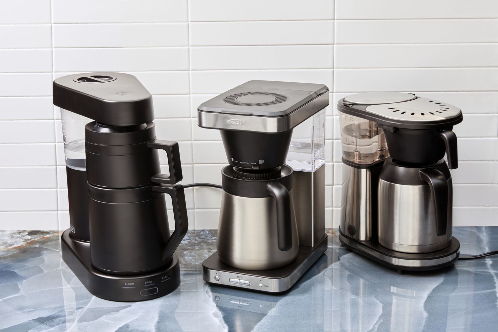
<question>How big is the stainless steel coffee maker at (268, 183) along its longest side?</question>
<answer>1.3 ft</answer>
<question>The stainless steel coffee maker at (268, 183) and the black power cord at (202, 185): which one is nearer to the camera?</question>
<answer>the stainless steel coffee maker</answer>
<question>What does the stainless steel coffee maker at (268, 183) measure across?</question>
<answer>0.7 ft</answer>
